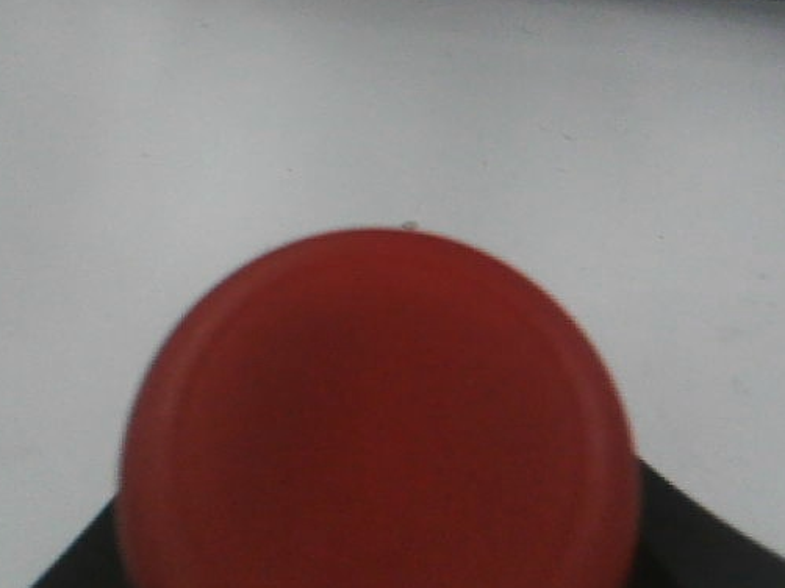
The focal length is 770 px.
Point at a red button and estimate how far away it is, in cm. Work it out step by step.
Position in the image: (379, 446)
Opposite edges: (127, 436), (629, 436)
Size in the image = 629 - 127 = 502 px
True size ≈ 4.8 cm
Depth = focal length * true size / size in the image = 770 * 4.8 / 502 = 7.4 cm
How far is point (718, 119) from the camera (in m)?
0.322
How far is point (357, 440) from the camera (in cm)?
7.2
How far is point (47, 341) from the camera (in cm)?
24.7
